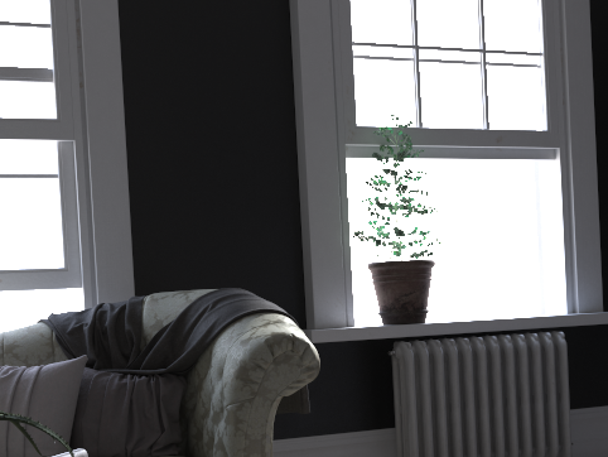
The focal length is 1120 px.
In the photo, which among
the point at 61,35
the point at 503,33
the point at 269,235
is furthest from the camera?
the point at 503,33

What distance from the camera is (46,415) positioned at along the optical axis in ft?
15.0

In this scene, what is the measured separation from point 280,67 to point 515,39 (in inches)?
56.3

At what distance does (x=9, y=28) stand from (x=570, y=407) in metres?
3.74

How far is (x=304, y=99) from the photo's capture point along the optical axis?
6.06 metres

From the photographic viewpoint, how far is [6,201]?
563 centimetres

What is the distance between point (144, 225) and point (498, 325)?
6.52 feet

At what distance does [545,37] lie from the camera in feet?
21.7

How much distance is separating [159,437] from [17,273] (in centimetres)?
139

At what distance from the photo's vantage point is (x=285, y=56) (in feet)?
20.3

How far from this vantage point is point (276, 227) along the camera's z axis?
20.0ft

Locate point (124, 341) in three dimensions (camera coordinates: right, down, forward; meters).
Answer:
(-0.78, 0.50, 4.99)

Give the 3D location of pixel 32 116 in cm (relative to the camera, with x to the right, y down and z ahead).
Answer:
(-129, -53, 565)

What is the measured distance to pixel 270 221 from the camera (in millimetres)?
6083

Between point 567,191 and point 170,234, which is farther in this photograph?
point 567,191

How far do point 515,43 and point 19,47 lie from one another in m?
2.75

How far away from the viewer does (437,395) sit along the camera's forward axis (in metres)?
5.93

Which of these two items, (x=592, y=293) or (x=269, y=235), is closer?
(x=269, y=235)

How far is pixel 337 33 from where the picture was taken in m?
6.18

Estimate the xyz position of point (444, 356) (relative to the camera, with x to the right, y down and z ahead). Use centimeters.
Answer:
(76, 70, 604)

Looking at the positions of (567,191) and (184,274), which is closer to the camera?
(184,274)

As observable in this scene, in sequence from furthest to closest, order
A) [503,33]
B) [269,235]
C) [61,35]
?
1. [503,33]
2. [269,235]
3. [61,35]

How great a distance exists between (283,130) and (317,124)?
20cm
